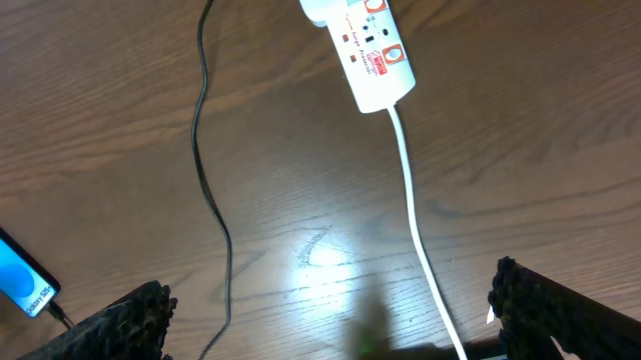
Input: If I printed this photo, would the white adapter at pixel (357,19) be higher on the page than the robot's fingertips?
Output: Yes.
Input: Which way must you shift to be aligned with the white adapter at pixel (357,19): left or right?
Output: Right, judging by the image.
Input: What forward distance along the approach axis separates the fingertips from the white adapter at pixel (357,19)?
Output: 293 mm forward.
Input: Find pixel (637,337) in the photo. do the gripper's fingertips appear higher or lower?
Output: The gripper's fingertips are higher in the photo.
